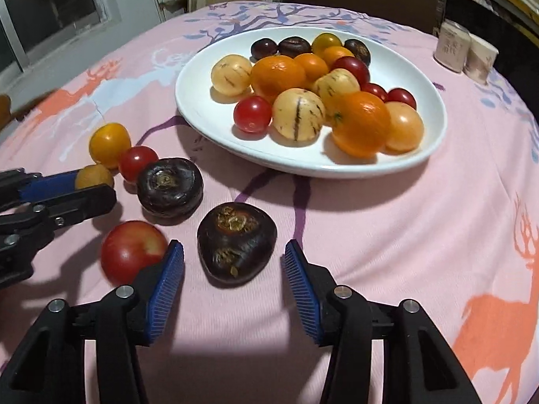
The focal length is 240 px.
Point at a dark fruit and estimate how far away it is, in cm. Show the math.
Pixel: (236, 243)
Edge pixels: (201, 222), (267, 263)
Apparent span = sqrt((267 - 201)**2 + (263 - 222)**2) = 78 px
Real span ~ 4.1 cm
Distance = focal length * real span / apparent span = 240 * 4.1 / 78 = 12.6 cm
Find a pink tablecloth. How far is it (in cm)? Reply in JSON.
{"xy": [372, 231], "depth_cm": 13.1}
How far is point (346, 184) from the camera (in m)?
0.15
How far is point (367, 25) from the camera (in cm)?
37.9
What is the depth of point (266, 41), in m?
0.25
